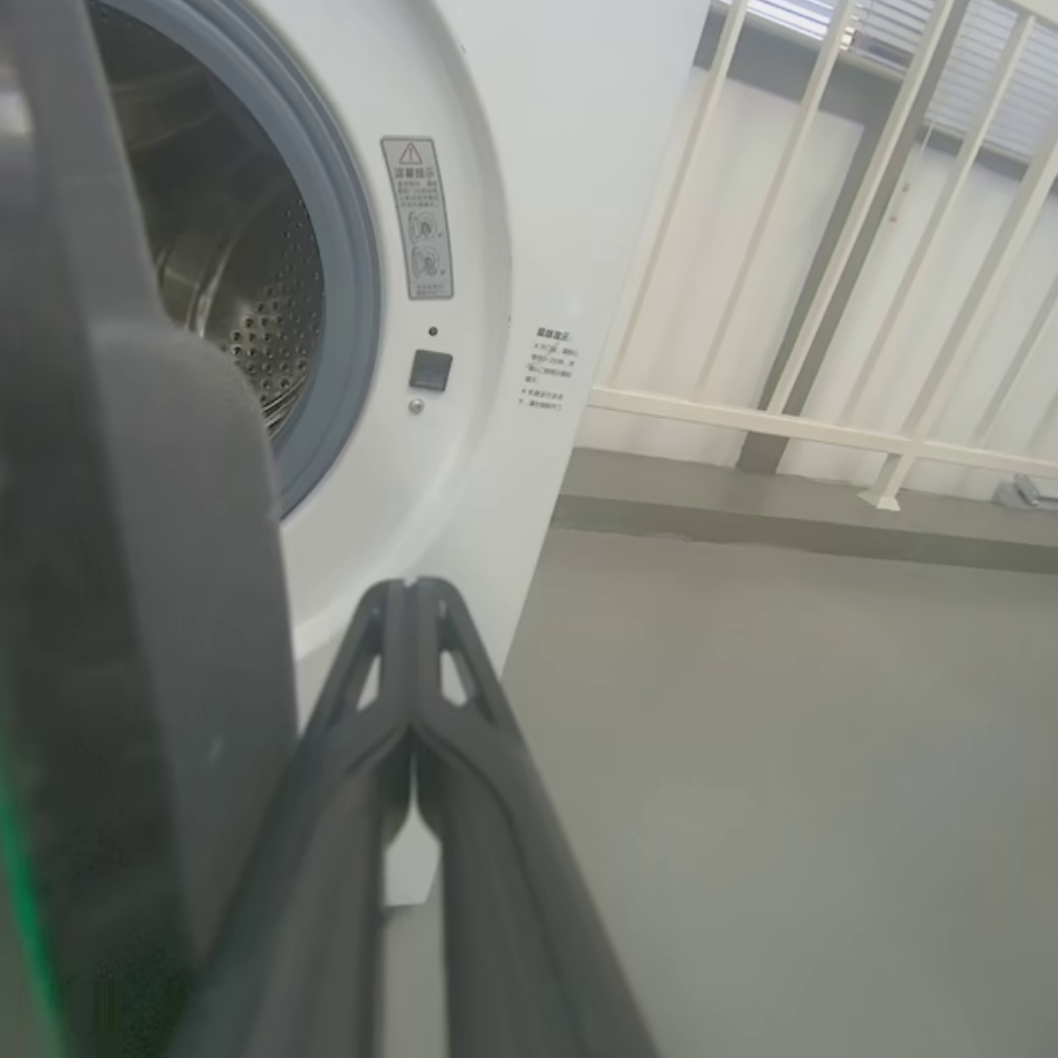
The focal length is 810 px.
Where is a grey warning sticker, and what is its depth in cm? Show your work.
Pixel: (407, 151)
Edges: (407, 137), (434, 298)
Apparent size = √((434 − 407)² + (298 − 137)²) = 163 px
Physical size ≈ 8.1 cm
Distance = focal length × physical size ÷ apparent size = 810 × 8.1 ÷ 163 = 40.3 cm
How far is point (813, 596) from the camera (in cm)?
132.2
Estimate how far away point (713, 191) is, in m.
1.329
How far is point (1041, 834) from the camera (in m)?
0.893
